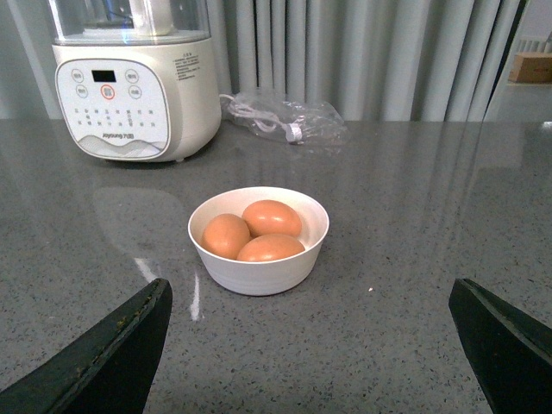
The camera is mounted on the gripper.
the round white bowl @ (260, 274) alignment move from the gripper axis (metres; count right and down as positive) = (-0.021, 0.098)
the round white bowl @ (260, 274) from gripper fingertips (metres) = 0.158
